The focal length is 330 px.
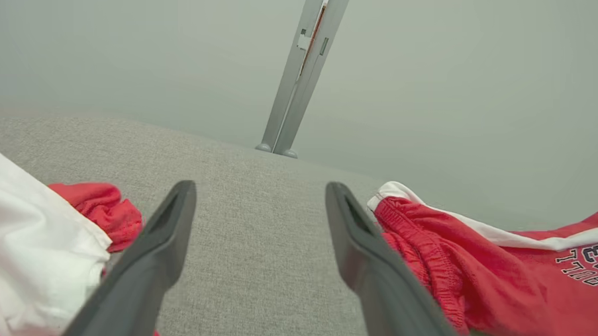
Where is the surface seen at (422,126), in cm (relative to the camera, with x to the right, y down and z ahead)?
(28.3, -9.6, 80.2)

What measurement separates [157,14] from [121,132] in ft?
1.16

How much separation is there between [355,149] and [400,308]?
2.474 feet

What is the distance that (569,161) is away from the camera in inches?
35.72

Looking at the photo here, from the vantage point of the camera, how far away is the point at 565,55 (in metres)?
0.76

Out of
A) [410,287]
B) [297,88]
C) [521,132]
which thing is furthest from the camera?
[521,132]

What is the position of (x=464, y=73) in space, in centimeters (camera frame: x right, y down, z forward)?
(35.1, -20.4, 75.2)

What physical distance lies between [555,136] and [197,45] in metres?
0.87

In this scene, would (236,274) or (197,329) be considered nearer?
(197,329)

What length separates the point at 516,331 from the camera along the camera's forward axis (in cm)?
26.8

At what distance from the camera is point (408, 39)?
698 mm

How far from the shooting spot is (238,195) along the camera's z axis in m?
0.32

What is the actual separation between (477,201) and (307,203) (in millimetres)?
743

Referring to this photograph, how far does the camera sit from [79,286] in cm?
11.7

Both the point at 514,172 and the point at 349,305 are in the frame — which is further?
the point at 514,172

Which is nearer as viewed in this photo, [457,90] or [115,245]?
[115,245]

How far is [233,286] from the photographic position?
22.9 centimetres

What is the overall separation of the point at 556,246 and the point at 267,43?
1.815 feet

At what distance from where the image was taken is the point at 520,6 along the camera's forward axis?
0.70 m

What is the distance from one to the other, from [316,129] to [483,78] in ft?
1.22

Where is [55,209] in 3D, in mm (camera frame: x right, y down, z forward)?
(-136, 23, 164)

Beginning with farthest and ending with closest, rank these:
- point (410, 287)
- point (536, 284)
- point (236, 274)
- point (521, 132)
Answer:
point (521, 132) → point (536, 284) → point (236, 274) → point (410, 287)

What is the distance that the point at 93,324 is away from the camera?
55mm
